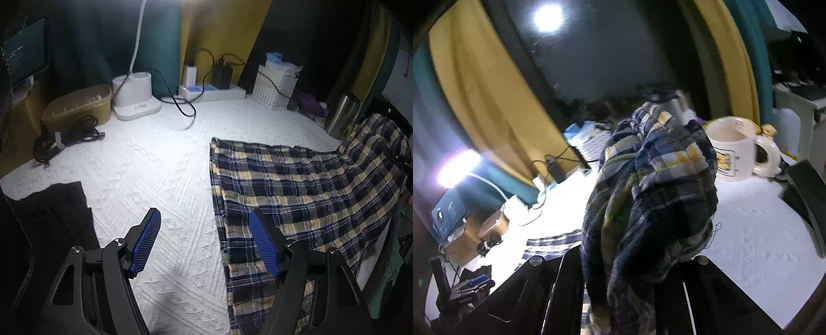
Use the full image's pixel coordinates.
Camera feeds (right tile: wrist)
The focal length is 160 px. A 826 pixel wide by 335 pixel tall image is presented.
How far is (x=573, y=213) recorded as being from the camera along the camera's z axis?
383 millimetres

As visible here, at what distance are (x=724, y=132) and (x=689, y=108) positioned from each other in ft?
0.287

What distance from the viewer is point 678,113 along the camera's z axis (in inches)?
9.52

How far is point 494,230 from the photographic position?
0.431 metres

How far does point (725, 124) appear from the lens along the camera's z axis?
9.53 inches

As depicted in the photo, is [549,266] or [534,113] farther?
[534,113]

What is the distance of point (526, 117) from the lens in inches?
15.56

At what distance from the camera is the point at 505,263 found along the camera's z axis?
32.8cm

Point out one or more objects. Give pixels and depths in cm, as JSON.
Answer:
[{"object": "white mug", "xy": [738, 150], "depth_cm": 18.5}, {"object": "pants", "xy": [651, 196], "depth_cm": 6.0}]

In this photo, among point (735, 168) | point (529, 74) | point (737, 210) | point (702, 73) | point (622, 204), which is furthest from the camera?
point (702, 73)

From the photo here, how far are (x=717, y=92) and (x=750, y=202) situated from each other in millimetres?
479

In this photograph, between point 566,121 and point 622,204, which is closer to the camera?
point 622,204

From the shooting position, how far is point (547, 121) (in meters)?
0.422

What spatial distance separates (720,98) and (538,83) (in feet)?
2.076

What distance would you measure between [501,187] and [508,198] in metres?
0.066

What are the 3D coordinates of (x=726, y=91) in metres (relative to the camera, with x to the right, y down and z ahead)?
(0.395, -0.315, 0.422)

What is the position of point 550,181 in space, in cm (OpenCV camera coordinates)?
(-24.2, 1.8, 53.9)

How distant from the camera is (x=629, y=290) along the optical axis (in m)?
0.057
